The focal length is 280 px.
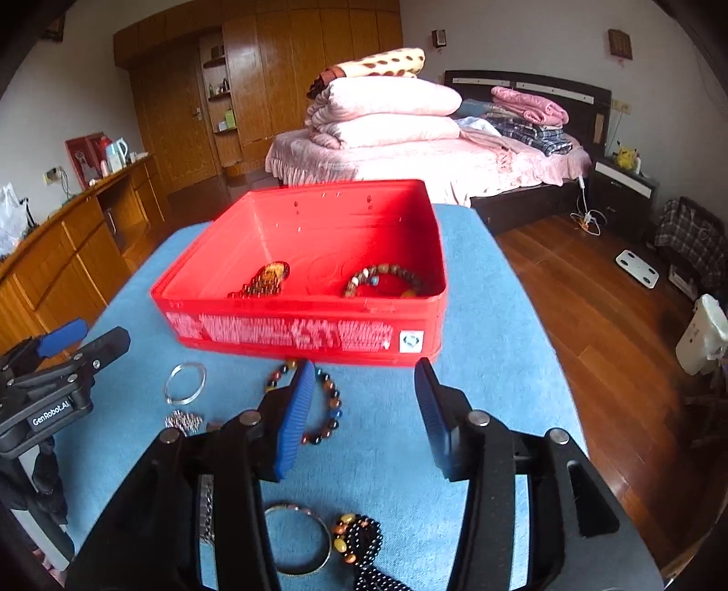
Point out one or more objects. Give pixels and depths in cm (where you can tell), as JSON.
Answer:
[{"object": "box", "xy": [300, 332], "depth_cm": 18.8}, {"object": "thin bangle", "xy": [298, 541]}, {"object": "white bin", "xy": [703, 337]}, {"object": "multicoloured bracelet", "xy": [330, 405]}]

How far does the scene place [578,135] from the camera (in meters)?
1.410

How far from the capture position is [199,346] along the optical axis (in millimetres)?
224

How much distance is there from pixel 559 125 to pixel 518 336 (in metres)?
1.696

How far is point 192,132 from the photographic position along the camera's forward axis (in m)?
2.615

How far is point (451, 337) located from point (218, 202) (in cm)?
265.0

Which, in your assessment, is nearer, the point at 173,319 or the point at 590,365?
the point at 173,319

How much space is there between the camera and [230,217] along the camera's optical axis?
0.314m

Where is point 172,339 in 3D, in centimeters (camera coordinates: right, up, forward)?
(-20.3, -4.4, 24.1)

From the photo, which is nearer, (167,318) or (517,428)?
(517,428)

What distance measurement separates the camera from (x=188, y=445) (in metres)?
0.064

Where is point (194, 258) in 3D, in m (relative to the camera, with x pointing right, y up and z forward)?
(-0.179, 0.041, 0.252)

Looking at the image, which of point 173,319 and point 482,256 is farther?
point 482,256

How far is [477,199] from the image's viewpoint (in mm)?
1081

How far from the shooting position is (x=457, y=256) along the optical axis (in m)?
0.305

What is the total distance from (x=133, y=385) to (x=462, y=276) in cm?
35.9

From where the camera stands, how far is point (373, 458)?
151mm

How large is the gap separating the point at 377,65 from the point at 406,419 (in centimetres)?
124.1
